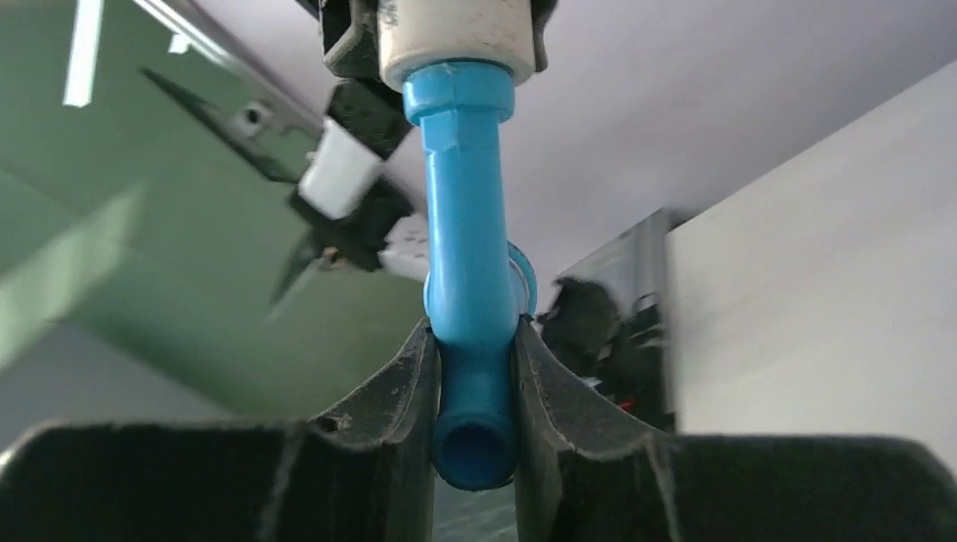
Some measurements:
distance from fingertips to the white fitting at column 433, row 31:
8.2 cm
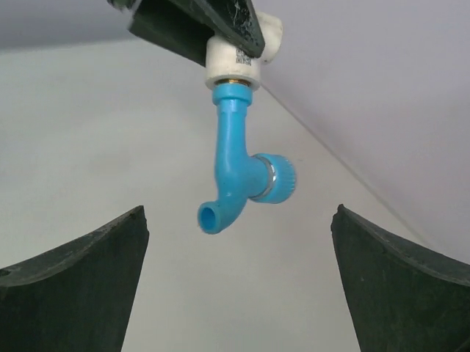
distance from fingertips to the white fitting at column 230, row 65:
9.9 cm
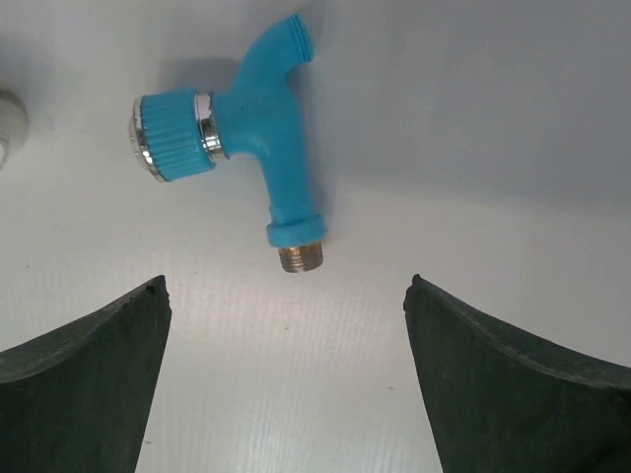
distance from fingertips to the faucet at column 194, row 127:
7.7 cm
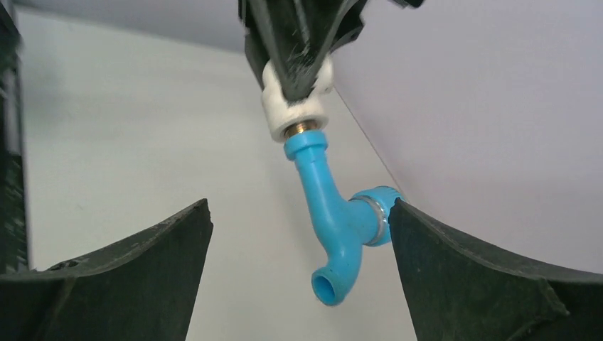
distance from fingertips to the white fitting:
5.9 cm
